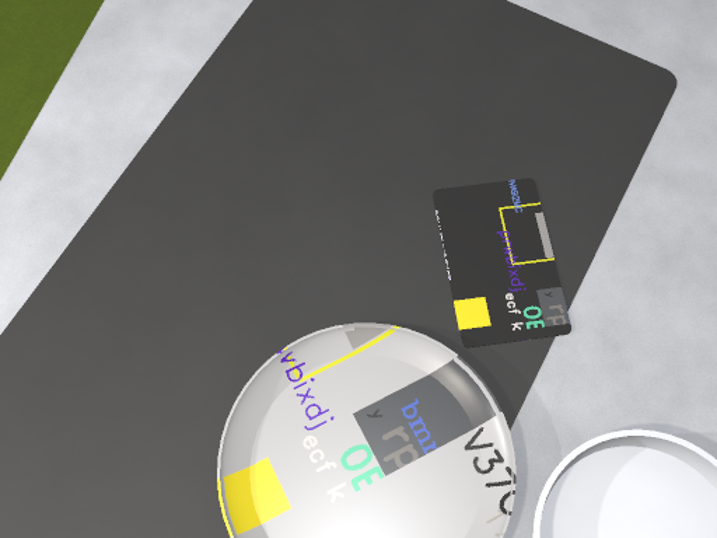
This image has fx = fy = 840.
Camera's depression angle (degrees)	67
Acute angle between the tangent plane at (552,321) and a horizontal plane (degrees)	0
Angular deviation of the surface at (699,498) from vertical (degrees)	90
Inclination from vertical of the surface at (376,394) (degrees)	90
